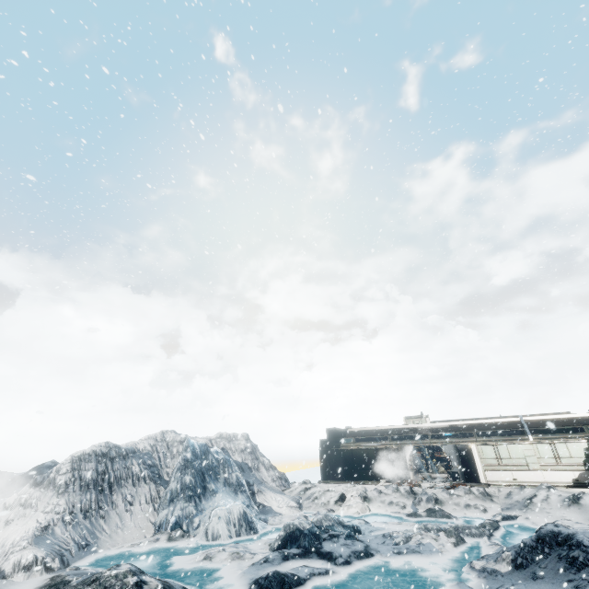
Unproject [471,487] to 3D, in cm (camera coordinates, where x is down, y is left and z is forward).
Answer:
(1424, -1308, 2175)

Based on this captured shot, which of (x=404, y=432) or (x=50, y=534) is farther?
(x=404, y=432)

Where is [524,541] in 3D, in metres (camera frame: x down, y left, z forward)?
(8.96, -8.33, 10.68)

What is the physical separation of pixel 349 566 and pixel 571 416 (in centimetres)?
2325

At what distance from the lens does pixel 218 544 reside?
620 inches

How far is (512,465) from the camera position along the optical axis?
72.9 ft

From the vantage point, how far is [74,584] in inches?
404

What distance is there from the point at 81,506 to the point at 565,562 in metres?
22.4

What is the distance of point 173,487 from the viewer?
20.3 metres

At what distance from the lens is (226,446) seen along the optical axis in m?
27.9

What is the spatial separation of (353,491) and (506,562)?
14022 millimetres

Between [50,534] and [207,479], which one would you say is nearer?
[50,534]

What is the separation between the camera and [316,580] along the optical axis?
11.0m

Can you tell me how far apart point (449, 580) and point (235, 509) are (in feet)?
38.8

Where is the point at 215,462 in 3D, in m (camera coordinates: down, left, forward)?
(13.60, 6.37, 23.84)

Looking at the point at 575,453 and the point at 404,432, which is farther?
the point at 404,432

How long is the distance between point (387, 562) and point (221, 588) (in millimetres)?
6824

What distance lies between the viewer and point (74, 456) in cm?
1878

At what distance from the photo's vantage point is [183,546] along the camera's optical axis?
15617 millimetres

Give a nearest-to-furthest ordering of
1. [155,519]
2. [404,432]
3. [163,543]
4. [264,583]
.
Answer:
[264,583] → [163,543] → [155,519] → [404,432]

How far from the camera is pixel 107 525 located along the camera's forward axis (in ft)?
55.6

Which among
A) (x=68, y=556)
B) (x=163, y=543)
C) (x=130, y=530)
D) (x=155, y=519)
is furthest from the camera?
(x=155, y=519)

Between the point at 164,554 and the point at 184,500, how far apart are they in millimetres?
4480
